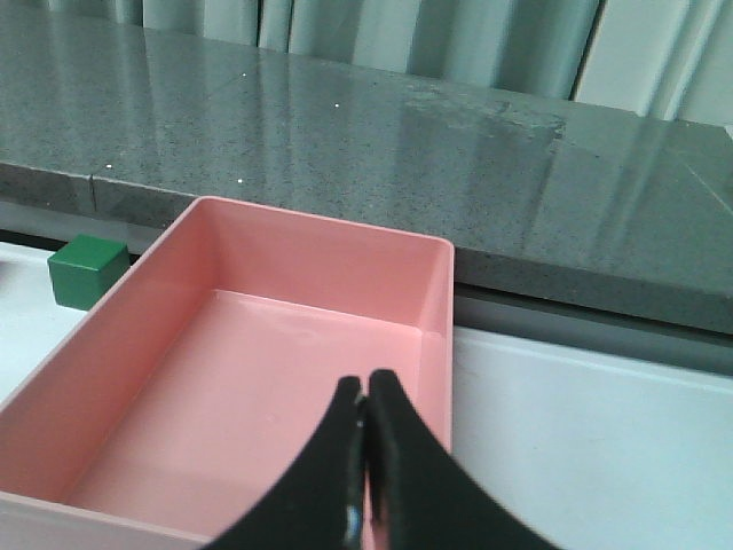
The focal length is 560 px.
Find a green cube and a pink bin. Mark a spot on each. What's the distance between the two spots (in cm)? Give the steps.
Green cube: at (89, 264), depth ≈ 50.1 cm
Pink bin: at (191, 384), depth ≈ 45.4 cm
Gap across the image ≈ 14.1 cm
Depth gap = 50.1 − 45.4 = 4.7 cm
Distance = √(gap across the image² + depth gap²) = √(14.1² + 4.7²) = 14.9 cm
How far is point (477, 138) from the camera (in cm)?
80.3
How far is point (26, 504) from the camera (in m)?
0.254
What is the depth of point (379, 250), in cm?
51.8
